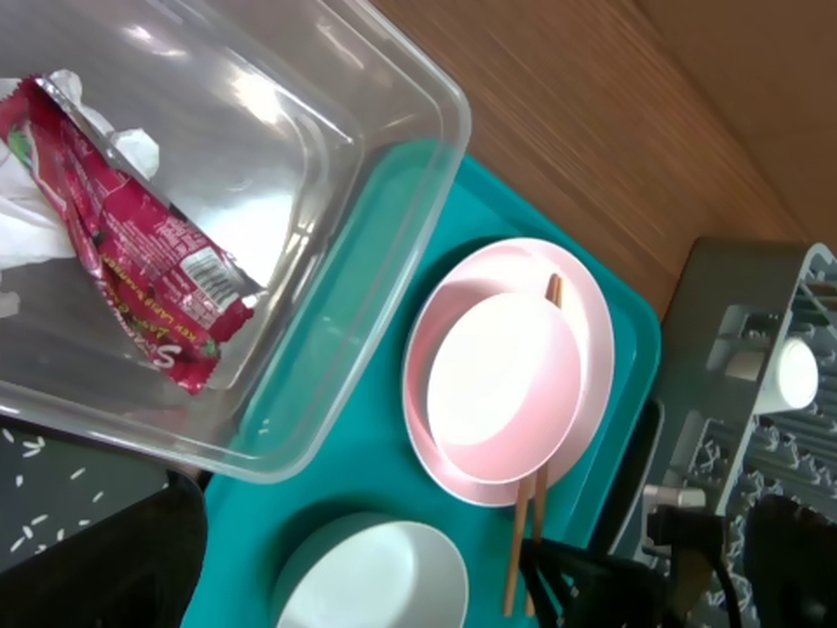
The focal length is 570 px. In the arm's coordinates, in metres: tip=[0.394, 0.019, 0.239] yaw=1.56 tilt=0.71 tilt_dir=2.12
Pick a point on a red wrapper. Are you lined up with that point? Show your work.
Red wrapper: at (168, 276)
Where the gripper would land if lowered vertically: (209, 345)
Gap right in the image ≈ -0.016 m
Gap up in the image ≈ 0.034 m
Image right, in the arm's axes = (cos(yaw), sin(yaw)) = (cos(1.56), sin(1.56)) = (0.011, 1.000)
Image up, in the arm's axes = (-sin(yaw), cos(yaw)) = (-1.000, 0.011)
Move = gap right × image right + gap up × image up = -0.016 × (0.011, 1.000) + 0.034 × (-1.000, 0.011) = (-0.034, -0.016) m
Goal = tip + move = (0.394, 0.019) + (-0.034, -0.016) = (0.360, 0.003) m
Length of the move = √((-0.034)² + (-0.016)²) = 0.038 m
Lined up (within 0.02 m)? 0.038 ≥ 0.02, so no
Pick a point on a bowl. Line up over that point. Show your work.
Bowl: at (504, 372)
Where the gripper would land if lowered vertically: (209, 345)
Gap right in the image ≈ 0.194 m
Gap up in the image ≈ -0.036 m
Image right, in the arm's axes = (cos(yaw), sin(yaw)) = (cos(1.56), sin(1.56)) = (0.011, 1.000)
Image up, in the arm's axes = (-sin(yaw), cos(yaw)) = (-1.000, 0.011)
Move = gap right × image right + gap up × image up = 0.194 × (0.011, 1.000) + (-0.036) × (-1.000, 0.011) = (0.038, 0.194) m
Goal = tip + move = (0.394, 0.019) + (0.038, 0.194) = (0.432, 0.213) m
Length of the move = √(0.038² + 0.194²) = 0.198 m
Lined up already (within 0.02 m)? 0.198 ≥ 0.02, so no
